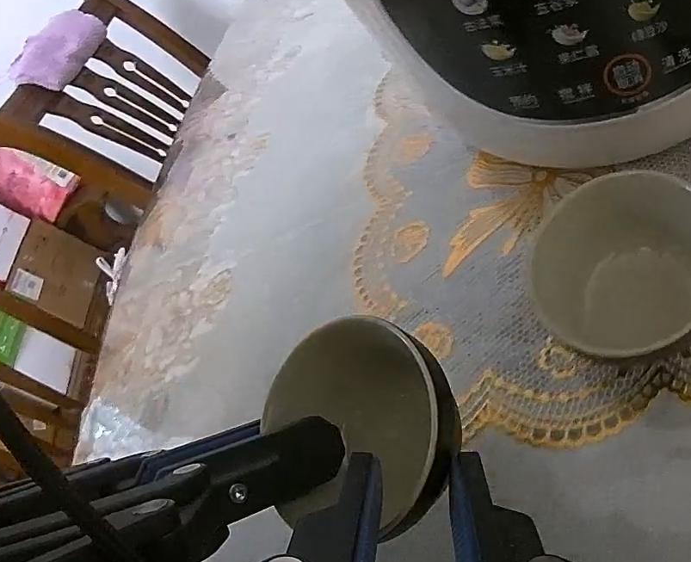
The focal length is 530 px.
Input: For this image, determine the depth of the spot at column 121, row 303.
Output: The depth is 397 mm.
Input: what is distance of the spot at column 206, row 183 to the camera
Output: Close to 400 mm.
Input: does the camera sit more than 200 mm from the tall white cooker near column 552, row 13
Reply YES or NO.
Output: NO
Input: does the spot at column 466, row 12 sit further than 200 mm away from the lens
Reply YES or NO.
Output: NO
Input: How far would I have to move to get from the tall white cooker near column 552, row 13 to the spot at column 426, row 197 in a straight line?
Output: Roughly 124 mm in a straight line.
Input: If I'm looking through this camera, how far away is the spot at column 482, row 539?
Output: The camera is 83 mm from the spot at column 482, row 539.
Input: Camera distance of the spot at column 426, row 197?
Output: It's 239 mm away.
